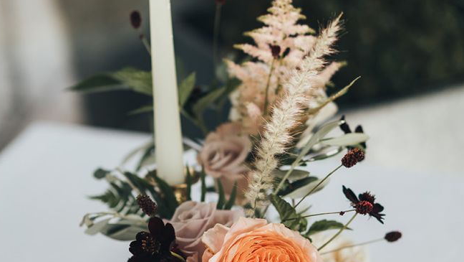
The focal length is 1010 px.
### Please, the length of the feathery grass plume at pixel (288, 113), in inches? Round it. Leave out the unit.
5

